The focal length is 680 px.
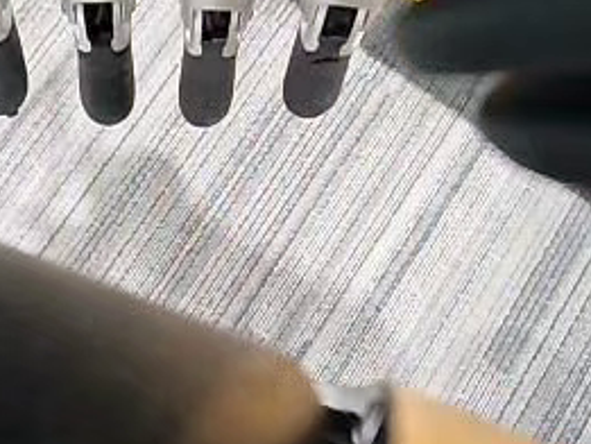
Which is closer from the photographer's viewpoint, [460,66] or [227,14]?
[460,66]

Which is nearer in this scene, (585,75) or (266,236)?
(585,75)

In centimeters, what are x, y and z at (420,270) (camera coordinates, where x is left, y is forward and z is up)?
(-10.8, 65.7, -4.5)

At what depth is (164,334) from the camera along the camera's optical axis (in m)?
0.106

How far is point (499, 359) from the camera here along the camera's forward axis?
2.165ft

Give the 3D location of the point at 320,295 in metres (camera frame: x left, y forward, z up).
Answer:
(-0.020, 0.632, -0.066)

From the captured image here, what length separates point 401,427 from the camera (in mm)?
125

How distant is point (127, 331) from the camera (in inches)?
4.04

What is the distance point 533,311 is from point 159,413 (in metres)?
0.617

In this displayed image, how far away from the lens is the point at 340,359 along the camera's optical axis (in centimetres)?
62.6

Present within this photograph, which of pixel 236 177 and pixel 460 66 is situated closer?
pixel 460 66

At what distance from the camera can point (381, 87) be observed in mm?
681

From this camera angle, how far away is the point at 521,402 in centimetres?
65.8

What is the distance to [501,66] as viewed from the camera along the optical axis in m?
0.091

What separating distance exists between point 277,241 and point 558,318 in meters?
0.259

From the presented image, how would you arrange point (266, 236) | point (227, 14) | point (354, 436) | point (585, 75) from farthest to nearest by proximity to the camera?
point (266, 236) → point (227, 14) → point (354, 436) → point (585, 75)

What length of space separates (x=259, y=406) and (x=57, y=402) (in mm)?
31

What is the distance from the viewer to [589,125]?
0.295ft

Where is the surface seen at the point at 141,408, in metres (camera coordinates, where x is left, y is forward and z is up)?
(0.023, 0.102, -0.029)

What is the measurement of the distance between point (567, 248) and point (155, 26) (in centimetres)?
43.0

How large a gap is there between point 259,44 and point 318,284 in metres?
0.233

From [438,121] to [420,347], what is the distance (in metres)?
0.211

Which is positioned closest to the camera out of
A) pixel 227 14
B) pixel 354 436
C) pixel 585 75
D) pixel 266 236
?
pixel 585 75
